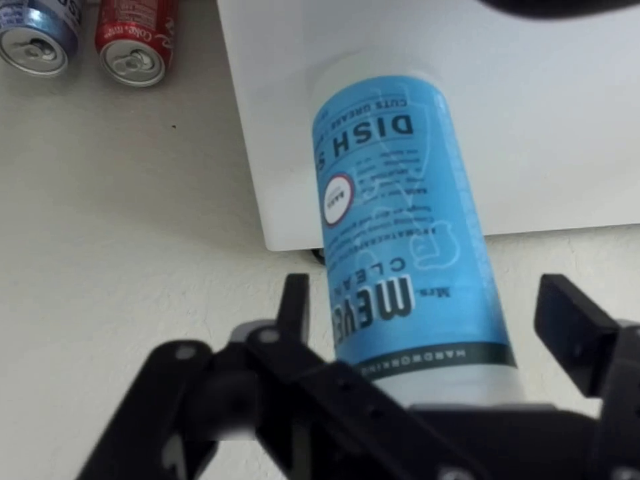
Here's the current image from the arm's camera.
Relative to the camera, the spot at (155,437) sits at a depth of 9 centimeters.
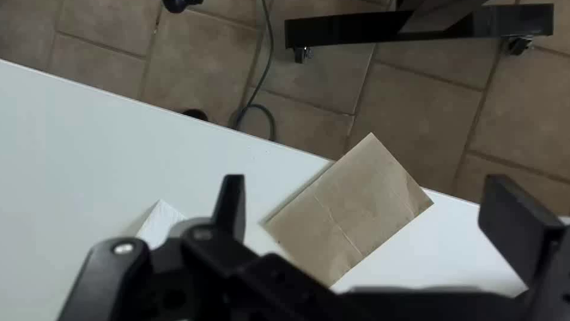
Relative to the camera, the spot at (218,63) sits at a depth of 136 centimeters.
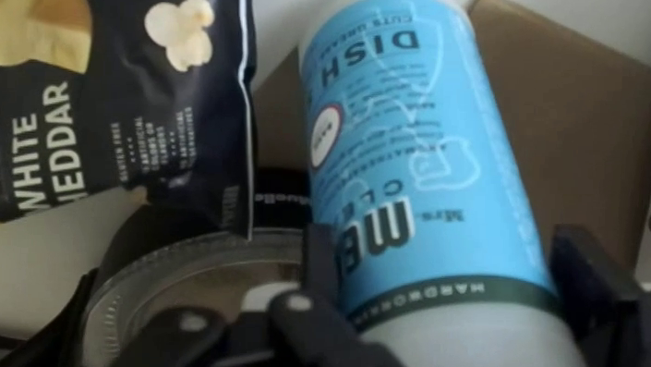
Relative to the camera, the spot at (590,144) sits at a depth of 29 centimeters.
